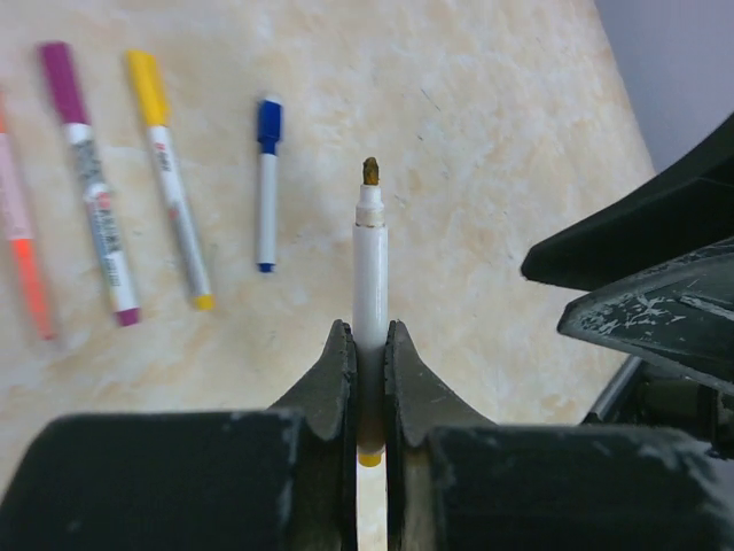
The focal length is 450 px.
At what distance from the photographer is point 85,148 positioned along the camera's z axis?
213mm

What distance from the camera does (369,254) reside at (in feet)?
0.368

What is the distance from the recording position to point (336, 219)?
0.302m

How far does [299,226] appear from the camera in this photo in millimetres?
285

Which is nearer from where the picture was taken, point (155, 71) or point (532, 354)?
point (155, 71)

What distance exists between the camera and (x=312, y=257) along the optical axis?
28.7cm

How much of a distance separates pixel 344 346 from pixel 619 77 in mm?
636

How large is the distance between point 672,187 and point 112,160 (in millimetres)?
251

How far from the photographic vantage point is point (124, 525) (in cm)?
3.0

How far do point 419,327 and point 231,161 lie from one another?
0.172 meters

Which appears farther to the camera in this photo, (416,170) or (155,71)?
(416,170)

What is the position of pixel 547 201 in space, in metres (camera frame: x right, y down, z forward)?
(0.175, -0.075, 0.448)

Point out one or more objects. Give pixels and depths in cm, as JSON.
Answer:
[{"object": "white pen", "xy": [369, 253], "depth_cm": 11.2}]

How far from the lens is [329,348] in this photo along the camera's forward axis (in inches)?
4.63

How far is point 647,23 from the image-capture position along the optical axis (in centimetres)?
58.2

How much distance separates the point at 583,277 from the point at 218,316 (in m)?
0.185

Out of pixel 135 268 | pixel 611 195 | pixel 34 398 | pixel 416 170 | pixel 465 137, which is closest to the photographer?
pixel 34 398

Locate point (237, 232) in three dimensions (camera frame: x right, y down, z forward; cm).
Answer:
(-7.9, -2.5, 26.1)
